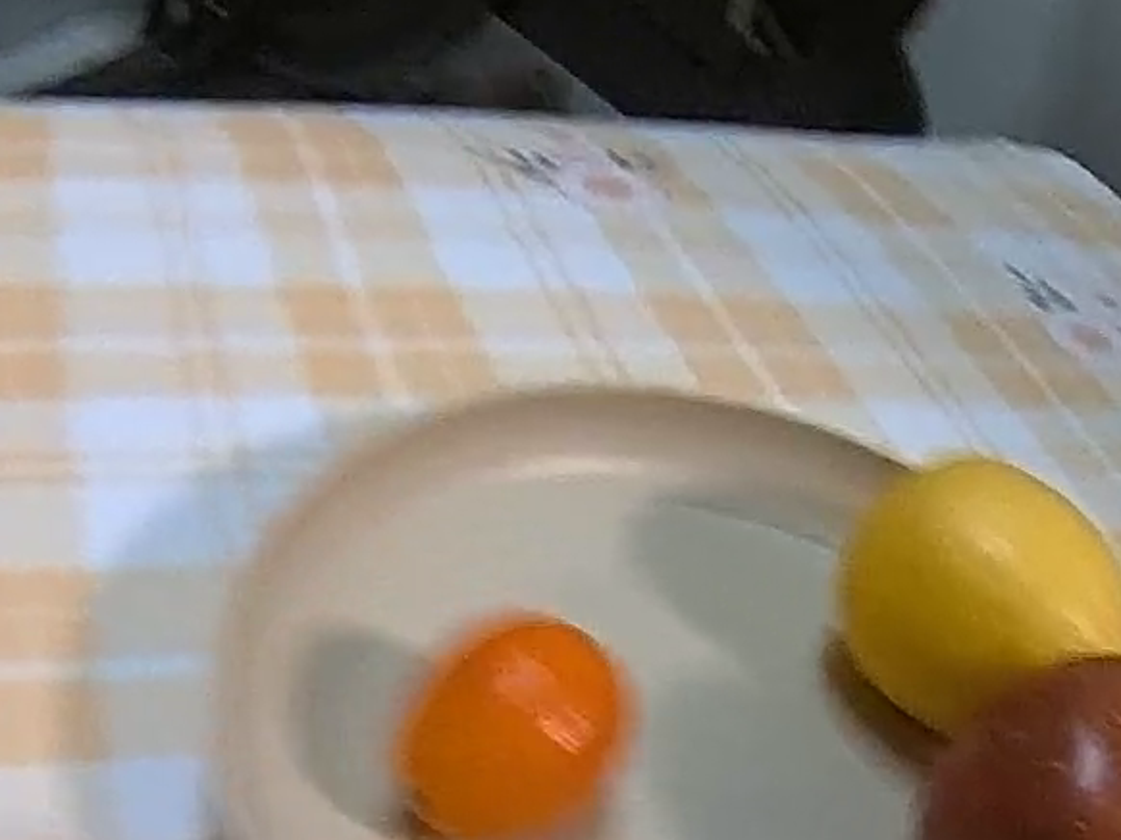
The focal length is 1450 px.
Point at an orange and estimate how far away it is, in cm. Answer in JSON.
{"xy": [513, 729], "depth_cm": 22.4}
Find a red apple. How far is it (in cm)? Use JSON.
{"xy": [1100, 821], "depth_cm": 20.3}
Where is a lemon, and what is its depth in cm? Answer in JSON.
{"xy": [985, 590], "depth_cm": 25.4}
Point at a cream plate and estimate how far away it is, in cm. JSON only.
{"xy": [657, 503], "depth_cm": 31.6}
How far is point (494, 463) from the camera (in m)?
0.298
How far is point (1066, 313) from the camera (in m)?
0.451
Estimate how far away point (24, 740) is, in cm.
24.6
